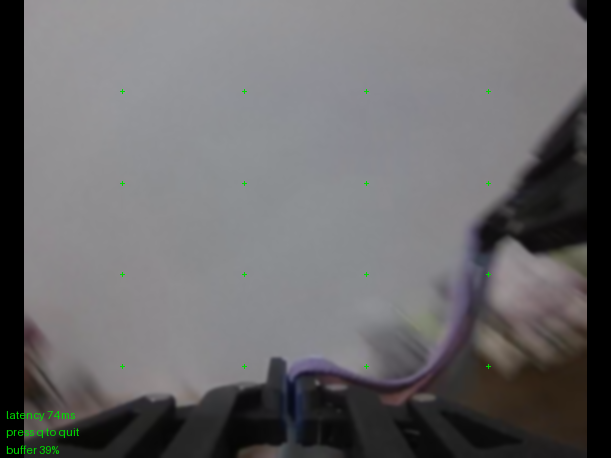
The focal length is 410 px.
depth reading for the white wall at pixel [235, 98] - 77.3 cm.
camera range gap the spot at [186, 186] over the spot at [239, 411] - 68.7 cm.
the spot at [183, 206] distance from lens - 78.3 cm.
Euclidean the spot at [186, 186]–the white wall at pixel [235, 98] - 20.3 cm.
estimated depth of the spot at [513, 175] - 73.6 cm.
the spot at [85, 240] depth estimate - 79.8 cm.
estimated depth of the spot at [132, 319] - 79.4 cm.
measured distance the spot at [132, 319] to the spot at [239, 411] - 79.6 cm.
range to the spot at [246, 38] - 76.9 cm.
